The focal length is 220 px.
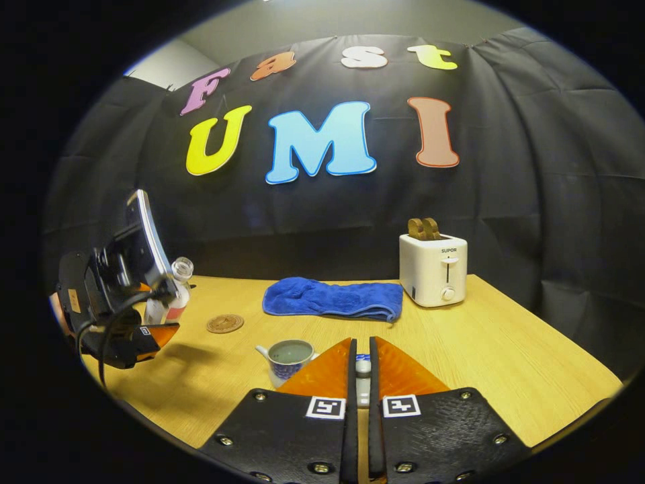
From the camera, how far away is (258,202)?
27.58 inches

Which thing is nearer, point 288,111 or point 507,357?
point 507,357

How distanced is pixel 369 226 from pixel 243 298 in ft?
1.492

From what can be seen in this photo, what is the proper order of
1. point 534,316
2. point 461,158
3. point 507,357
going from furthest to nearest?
point 461,158
point 534,316
point 507,357

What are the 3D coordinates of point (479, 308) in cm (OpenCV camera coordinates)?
(33.0, 16.5, 34.5)

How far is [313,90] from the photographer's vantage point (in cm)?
61.6

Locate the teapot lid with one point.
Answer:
[363, 369]

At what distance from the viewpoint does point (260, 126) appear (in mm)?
667

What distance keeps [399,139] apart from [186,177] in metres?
0.847

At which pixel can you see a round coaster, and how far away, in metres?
(225,323), 0.418 metres

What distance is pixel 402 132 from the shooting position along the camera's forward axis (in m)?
0.572

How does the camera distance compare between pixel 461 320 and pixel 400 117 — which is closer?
pixel 461 320

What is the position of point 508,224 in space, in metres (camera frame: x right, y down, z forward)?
(0.569, -0.071, 0.475)

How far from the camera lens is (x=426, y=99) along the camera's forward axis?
1.738 feet

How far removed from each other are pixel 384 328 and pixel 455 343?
0.143 metres

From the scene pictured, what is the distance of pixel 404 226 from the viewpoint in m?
0.618

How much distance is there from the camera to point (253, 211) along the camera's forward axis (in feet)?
2.325

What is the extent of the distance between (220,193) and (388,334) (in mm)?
751

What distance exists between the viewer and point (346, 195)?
0.639m
